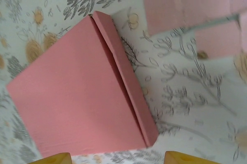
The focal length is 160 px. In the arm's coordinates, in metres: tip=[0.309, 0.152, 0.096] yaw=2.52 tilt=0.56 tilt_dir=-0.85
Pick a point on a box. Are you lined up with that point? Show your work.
Box: pixel (77, 102)
Going straight down, the gripper lands at: (161, 110)
Error right in the picture ≈ -0.083 m
Error up in the picture ≈ 0.004 m
Picture right, in the arm's axes = (cos(yaw), sin(yaw)) = (cos(2.52), sin(2.52)) = (-0.813, 0.582)
Picture up, in the arm's axes = (-sin(yaw), cos(yaw)) = (-0.582, -0.813)
Move = error right × picture right + error up × picture up = -0.083 × (-0.813, 0.582) + 0.004 × (-0.582, -0.813) = (0.065, -0.052) m
New position = tip + move = (0.309, 0.152) + (0.065, -0.052) = (0.374, 0.100) m
Distance to move = √(0.065² + (-0.052)²) = 0.083 m
Lined up (within 0.02 m)? 0.083 ≥ 0.02, so no
